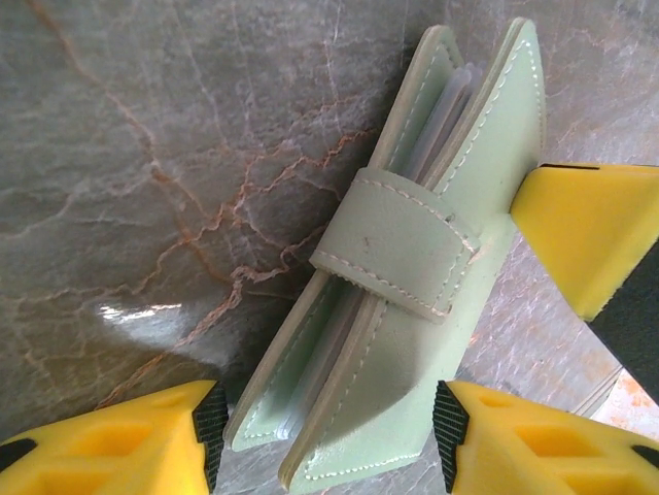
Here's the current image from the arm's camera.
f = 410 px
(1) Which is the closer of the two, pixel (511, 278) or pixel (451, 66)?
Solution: pixel (451, 66)
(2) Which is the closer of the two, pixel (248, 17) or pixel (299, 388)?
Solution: pixel (248, 17)
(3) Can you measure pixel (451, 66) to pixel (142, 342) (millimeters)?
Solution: 91mm
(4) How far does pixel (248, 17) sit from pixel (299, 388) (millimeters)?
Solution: 79mm
